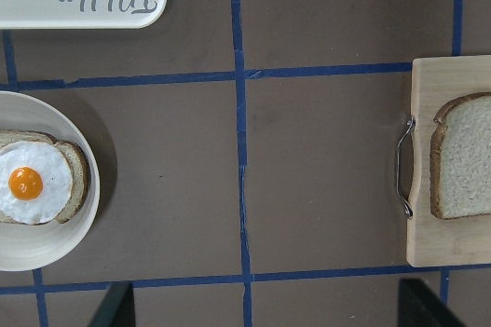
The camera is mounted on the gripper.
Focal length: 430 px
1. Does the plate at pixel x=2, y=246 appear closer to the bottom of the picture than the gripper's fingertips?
No.
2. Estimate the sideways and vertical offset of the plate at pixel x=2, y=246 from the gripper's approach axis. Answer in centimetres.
Left by 27.2 centimeters, down by 9.9 centimeters.
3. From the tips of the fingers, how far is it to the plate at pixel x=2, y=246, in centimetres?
Approximately 43.1 centimeters.
